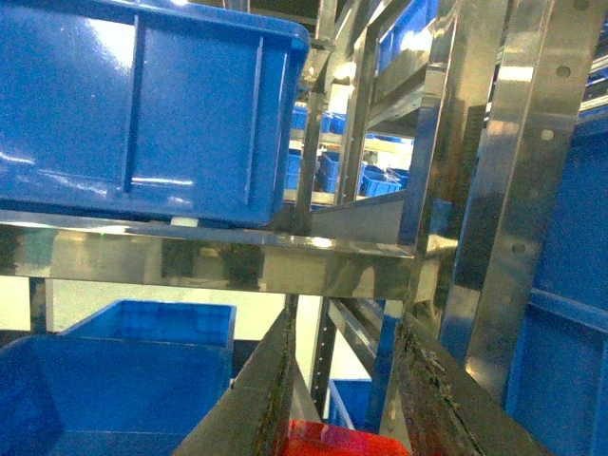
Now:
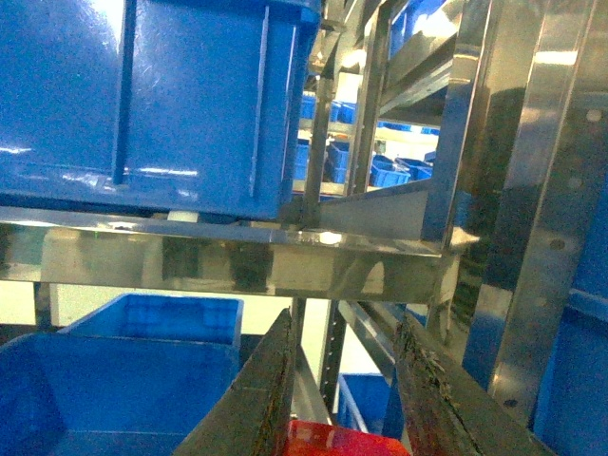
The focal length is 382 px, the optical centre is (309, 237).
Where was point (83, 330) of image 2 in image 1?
[79, 333]
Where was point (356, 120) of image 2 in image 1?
[346, 132]
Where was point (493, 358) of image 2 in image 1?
[464, 353]
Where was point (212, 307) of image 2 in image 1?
[205, 313]
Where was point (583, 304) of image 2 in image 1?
[544, 302]
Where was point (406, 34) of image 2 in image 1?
[393, 52]
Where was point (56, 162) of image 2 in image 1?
[69, 173]
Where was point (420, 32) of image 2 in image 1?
[407, 50]
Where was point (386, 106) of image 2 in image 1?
[374, 120]
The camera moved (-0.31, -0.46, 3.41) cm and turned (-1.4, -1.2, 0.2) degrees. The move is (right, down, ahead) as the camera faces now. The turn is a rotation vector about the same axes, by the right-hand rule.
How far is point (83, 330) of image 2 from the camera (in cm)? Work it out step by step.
In image 1: (79, 333)
Lens distortion: small
Corrected for the turn = (79, 333) rotated by (1.4, 1.2, -0.2) degrees = (91, 323)
Shift in x = 91 − 83 = 8 px, too small to triangulate
Estimated depth ≈ 76.4 cm
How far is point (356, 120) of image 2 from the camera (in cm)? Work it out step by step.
In image 1: (346, 132)
Lens distortion: small
Corrected for the turn = (346, 132) rotated by (1.4, 1.2, -0.2) degrees = (354, 121)
Shift in x = 354 − 356 = -2 px, too small to triangulate
Estimated depth ≈ 86.9 cm
